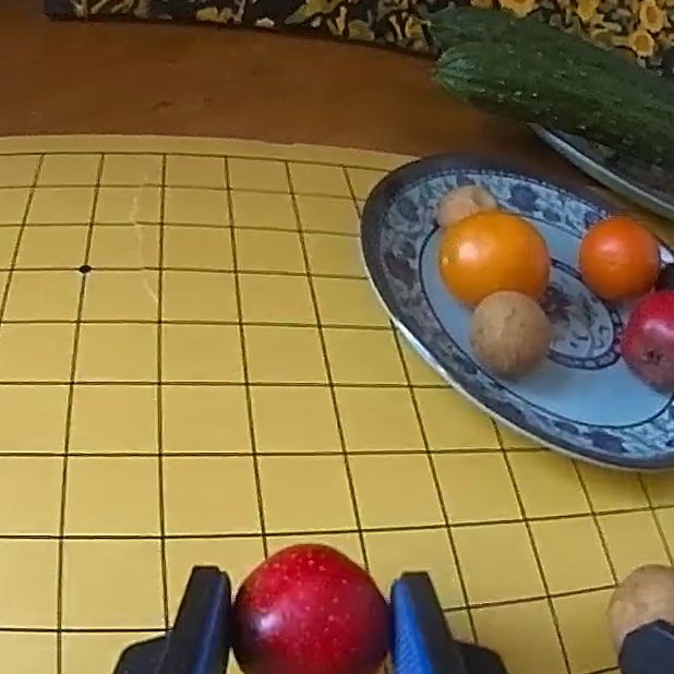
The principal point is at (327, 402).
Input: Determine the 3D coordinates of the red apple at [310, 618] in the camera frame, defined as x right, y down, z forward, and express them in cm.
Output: (0.1, 3.4, 10.9)
